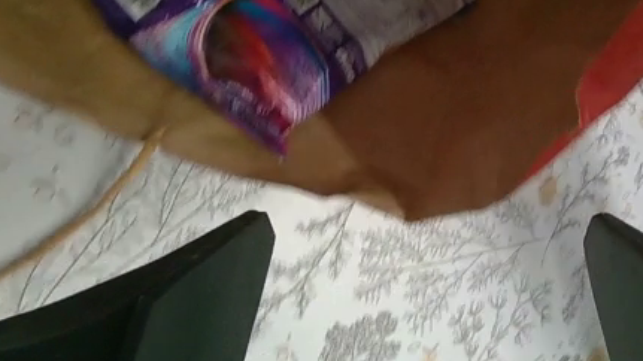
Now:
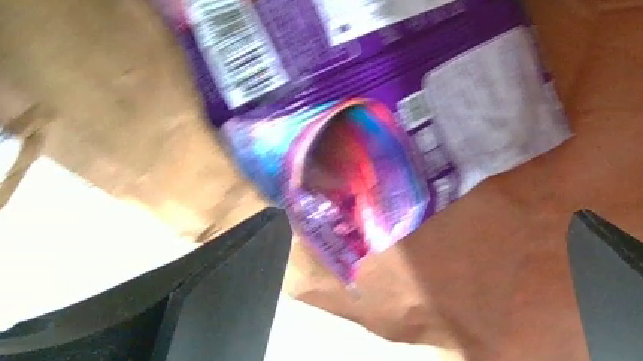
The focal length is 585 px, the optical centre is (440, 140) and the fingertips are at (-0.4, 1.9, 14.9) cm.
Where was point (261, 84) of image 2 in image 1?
out of view
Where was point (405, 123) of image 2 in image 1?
[296, 7]
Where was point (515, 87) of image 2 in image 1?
out of view
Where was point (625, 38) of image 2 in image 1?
out of view
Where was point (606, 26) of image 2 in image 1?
out of view
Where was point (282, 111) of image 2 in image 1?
[175, 13]
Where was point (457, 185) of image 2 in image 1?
[359, 55]
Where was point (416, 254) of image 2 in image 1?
[341, 124]
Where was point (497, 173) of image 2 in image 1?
[403, 42]
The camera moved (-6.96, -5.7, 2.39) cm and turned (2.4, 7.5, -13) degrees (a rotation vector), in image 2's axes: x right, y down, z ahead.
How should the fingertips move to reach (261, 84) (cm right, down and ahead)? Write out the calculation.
Match in image 1: out of view, so can't triangulate
Estimated depth ≈ 19.6 cm
Right of the camera = (x - centre x) · depth / focal length = (261 - 440) · 19.6 / 585 = -6.0 cm
Down from the camera = (y - centre y) · depth / focal length = (84 - 140) · 19.6 / 585 = -1.9 cm
Offset = (right, down, depth) - fingertips = (-6.0, -1.9, 19.6) - (-0.4, 1.9, 14.9) = (-5.6, -3.8, 4.7) cm
Would the fingertips close on that exact spot? no
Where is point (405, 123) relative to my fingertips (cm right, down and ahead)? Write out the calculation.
Match in image 1: (296, 7)
Lens distortion: small
Corrected for the turn = (296, 7) rotated by (-2.4, -7.5, 13) degrees = (247, -11)
Shift in x = 247 - 405 = -158 px
Pixels from centre = 247 - 440 = -193 px
Depth = (focal length · move right - pixels from centre · move ahead) / shift = (585 · (-6.96) - (-193) · 2.39) / (-158) = (-4071.6 - (-461.27)) / (-158) = -3610.33 / (-158) = 22.9 cm
Right of the camera = (x - centre x) · depth / focal length = (405 - 440) · 22.9 / 585 = -1.4 cm
Down from the camera = (y - centre y) · depth / focal length = (123 - 140) · 22.9 / 585 = -0.7 cm
Offset = (right, down, depth) - fingertips = (-1.4, -0.7, 22.9) - (-0.4, 1.9, 14.9) = (-1.0, -2.6, 8.0) cm
Would the fingertips close on that exact spot? no
